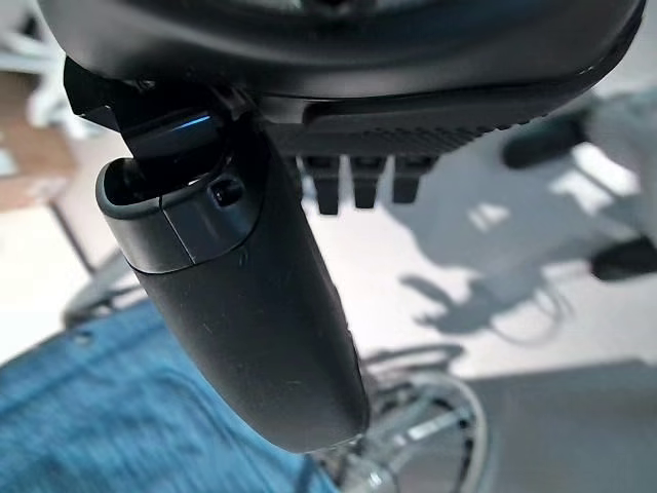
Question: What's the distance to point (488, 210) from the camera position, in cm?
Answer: 57.9 cm

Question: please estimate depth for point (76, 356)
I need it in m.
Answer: 0.379 m

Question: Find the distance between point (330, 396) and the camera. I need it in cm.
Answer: 8.8 cm

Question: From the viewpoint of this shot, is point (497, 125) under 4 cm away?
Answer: No

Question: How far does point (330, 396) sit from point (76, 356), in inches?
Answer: 17.0 in

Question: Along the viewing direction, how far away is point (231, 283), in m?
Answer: 0.065 m

